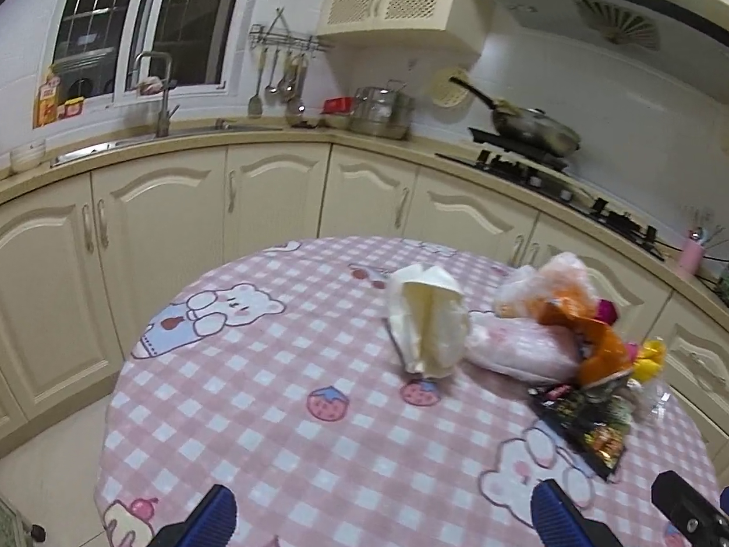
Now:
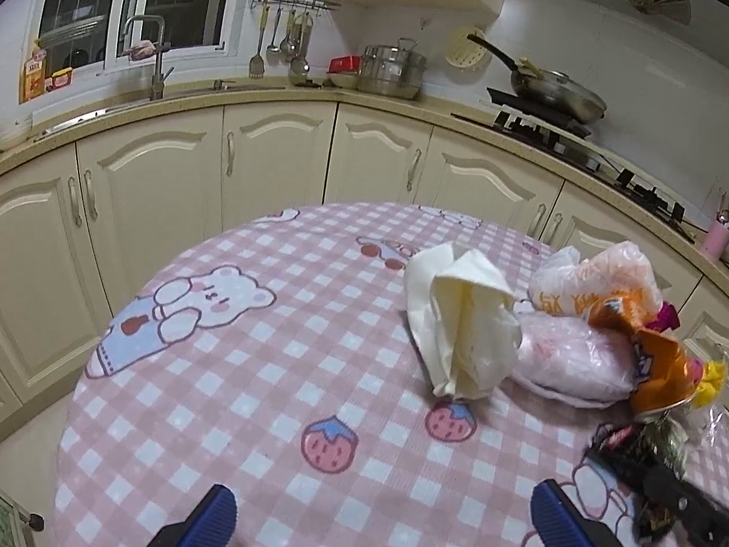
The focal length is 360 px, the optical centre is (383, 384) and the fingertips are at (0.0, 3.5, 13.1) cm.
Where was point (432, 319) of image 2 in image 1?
[406, 319]
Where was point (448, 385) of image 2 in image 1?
[418, 365]
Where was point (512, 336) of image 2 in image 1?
[460, 321]
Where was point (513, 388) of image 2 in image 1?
[473, 370]
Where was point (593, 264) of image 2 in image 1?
[539, 273]
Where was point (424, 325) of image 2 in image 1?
[401, 324]
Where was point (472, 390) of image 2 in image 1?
[438, 369]
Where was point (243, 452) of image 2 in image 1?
[263, 408]
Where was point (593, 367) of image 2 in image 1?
[539, 348]
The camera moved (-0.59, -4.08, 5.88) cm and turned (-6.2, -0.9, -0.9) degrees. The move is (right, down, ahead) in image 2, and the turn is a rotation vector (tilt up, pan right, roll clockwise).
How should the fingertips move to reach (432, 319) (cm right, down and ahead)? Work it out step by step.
Same point in image 1: (406, 319)
Lens distortion: small
Without the rotation = (406, 319) rotated by (6.2, 0.9, 0.9) degrees = (414, 278)
Shift in y = 278 − 319 = -41 px
Pixels from centre = 278 − 384 = -106 px
Depth = (focal length × move down − pixels from centre × move ahead) ÷ shift = (360 × (-4.08) − (-106) × 5.88) ÷ (-41) = (-1468.8 − (-623.28)) ÷ (-41) = -845.52 ÷ (-41) = 20.6 cm
Right of the camera = (x − centre x) × depth ÷ focal length = (432 − 383) × 20.6 ÷ 360 = 2.8 cm
Down from the camera = (y − centre y) × depth ÷ focal length = (319 − 384) × 20.6 ÷ 360 = -3.7 cm
From the fingertips = (right, down, depth) − fingertips = (2.8, -3.7, 20.6) − (0.0, 3.5, 13.1) = (2.8, -7.2, 7.5) cm
If I closed now, would that point be between the fingertips? no
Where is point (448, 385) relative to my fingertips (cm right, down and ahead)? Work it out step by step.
Same point in image 1: (418, 365)
Lens distortion: small
Without the rotation = (418, 365) rotated by (6.2, 0.9, 0.9) degrees = (425, 326)
Shift in y = 326 − 385 = -59 px
Pixels from centre = 326 − 384 = -58 px
Depth = (focal length × move down − pixels from centre × move ahead) ÷ shift = (360 × (-4.08) − (-58) × 5.88) ÷ (-59) = (-1468.8 − (-341.04)) ÷ (-59) = -1127.76 ÷ (-59) = 19.1 cm
Right of the camera = (x − centre x) × depth ÷ focal length = (448 − 383) × 19.1 ÷ 360 = 3.4 cm
Down from the camera = (y − centre y) × depth ÷ focal length = (385 − 384) × 19.1 ÷ 360 = 0.1 cm
From the fingertips = (right, down, depth) − fingertips = (3.4, 0.1, 19.1) − (0.0, 3.5, 13.1) = (3.4, -3.4, 6.0) cm
If I closed now, would that point be between the fingertips? no
